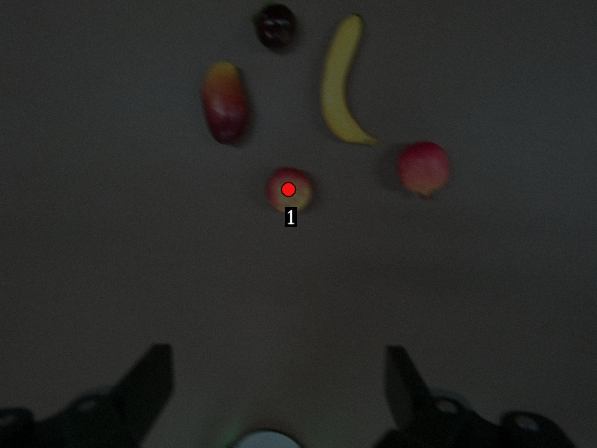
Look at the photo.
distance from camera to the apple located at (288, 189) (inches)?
21.6 inches or so.

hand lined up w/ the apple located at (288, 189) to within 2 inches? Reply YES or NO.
NO.

